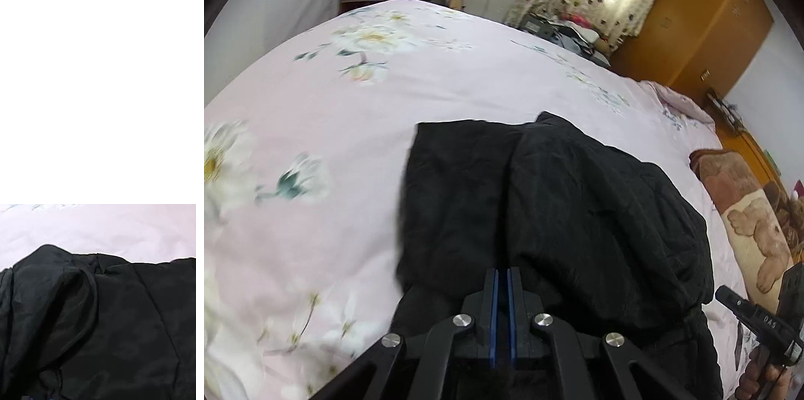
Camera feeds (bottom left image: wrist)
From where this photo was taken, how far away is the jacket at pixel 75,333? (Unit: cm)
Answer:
16.3 centimetres
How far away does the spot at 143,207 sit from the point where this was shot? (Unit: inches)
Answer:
19.1 inches
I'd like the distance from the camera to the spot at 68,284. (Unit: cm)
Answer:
17.0 centimetres
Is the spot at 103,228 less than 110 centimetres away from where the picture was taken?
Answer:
yes
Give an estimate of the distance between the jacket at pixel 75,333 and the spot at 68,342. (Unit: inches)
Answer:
0.4 inches
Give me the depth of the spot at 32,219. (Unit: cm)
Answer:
58.9 centimetres
